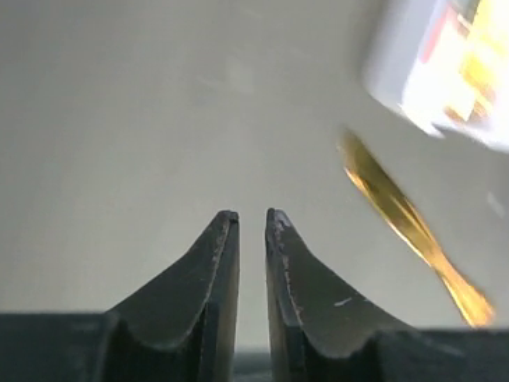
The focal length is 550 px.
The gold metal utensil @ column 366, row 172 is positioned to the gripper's right.
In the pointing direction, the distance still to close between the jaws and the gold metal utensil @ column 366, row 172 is 0.11 m.
